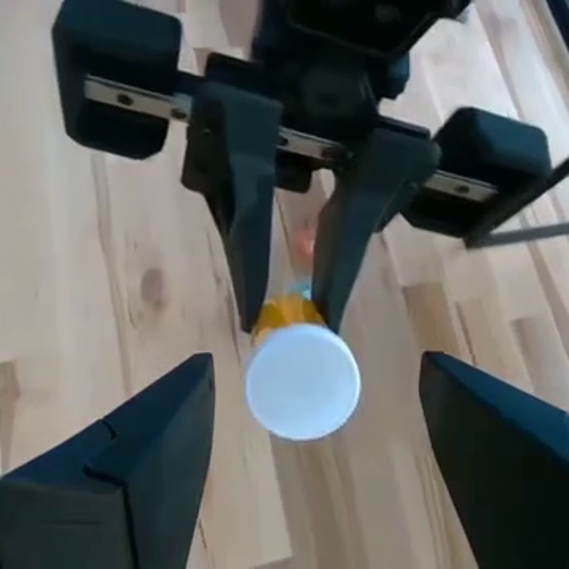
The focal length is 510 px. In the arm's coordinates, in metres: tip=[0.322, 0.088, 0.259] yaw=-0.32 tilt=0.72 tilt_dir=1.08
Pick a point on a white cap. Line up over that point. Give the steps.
White cap: pixel (304, 381)
Where the gripper would land: (318, 379)
Error right in the image ≈ -0.003 m
Error up in the image ≈ -0.001 m
Image right, in the arm's axes = (cos(yaw), sin(yaw)) = (cos(-0.32), sin(-0.32)) = (0.949, -0.315)
Image up, in the arm's axes = (-sin(yaw), cos(yaw)) = (0.315, 0.949)
Move = error right × image right + error up × image up = -0.003 × (0.949, -0.315) + (-0.001) × (0.315, 0.949) = (-0.003, 0.000) m
Goal = tip + move = (0.322, 0.088) + (-0.003, 0.000) = (0.319, 0.088) m
Distance to move = √((-0.003)² + 0.000²) = 0.003 m
Lined up already (within 0.02 m)? 0.003 < 0.02, so yes
